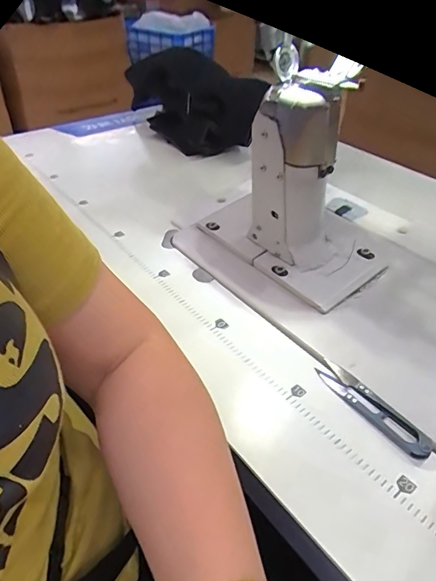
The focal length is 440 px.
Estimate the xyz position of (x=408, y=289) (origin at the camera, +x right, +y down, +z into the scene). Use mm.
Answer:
(186, -1, 428)

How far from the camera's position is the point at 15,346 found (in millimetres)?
187

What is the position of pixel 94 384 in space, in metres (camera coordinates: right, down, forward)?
(-0.080, 0.061, 0.284)

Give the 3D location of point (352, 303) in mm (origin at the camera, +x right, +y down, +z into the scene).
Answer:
(130, 12, 422)

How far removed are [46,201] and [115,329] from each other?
0.301 feet

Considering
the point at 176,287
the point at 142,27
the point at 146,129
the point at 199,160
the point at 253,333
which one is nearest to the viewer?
the point at 253,333

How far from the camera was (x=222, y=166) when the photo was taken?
0.641 metres

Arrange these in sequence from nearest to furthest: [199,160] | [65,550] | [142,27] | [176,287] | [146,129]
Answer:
1. [65,550]
2. [176,287]
3. [199,160]
4. [146,129]
5. [142,27]

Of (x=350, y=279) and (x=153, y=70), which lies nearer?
(x=350, y=279)

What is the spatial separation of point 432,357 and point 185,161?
472 mm

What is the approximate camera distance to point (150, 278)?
0.466 metres

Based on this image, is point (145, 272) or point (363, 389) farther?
point (145, 272)

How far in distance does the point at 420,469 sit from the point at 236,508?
14.3 centimetres

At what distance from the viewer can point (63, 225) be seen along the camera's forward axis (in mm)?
255

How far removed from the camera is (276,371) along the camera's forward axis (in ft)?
1.198

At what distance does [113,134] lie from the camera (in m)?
0.779

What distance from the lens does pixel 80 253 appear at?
260 mm

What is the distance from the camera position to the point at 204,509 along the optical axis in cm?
23.2

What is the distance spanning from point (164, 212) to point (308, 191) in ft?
0.826

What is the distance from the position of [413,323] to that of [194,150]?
1.448ft

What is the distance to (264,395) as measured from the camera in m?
0.359

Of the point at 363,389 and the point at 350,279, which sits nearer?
the point at 363,389

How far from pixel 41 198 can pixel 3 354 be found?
0.331 feet
